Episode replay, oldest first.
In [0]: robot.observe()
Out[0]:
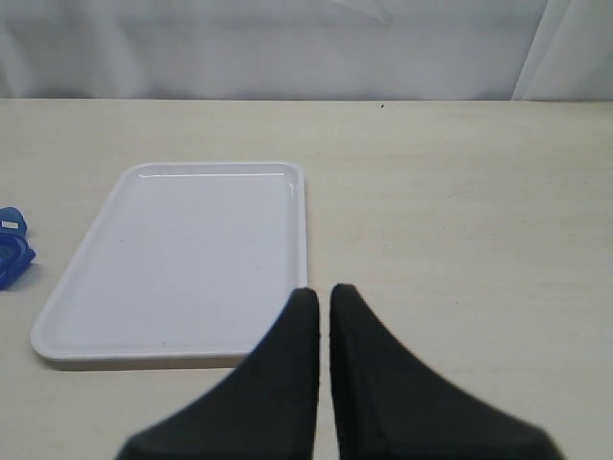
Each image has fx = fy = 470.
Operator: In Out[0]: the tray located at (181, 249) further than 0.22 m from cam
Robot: Yes.
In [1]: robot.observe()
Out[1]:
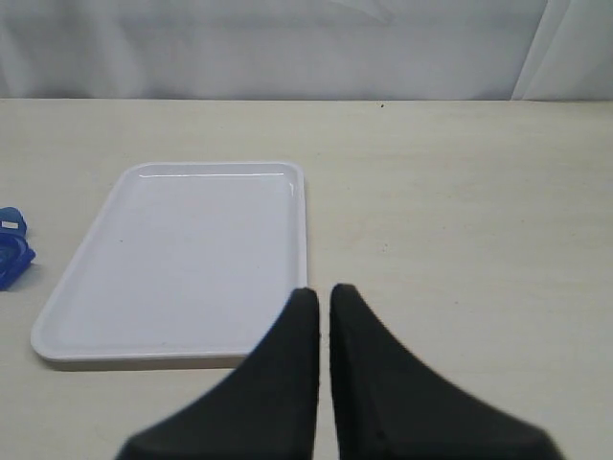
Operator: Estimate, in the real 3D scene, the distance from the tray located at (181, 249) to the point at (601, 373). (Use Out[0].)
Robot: 0.346 m.
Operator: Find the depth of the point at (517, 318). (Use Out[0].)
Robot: 0.373 m.
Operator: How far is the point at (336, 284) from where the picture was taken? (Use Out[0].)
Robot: 0.401 m.
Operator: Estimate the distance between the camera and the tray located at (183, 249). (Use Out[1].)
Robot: 0.434 m.
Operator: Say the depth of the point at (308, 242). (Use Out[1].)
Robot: 0.444 m.
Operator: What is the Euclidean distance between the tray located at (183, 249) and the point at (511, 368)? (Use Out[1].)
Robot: 0.286 m.
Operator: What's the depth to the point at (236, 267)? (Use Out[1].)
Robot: 0.416 m.
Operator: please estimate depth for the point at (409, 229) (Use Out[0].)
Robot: 0.462 m.
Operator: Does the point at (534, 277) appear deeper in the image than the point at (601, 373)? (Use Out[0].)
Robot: Yes.
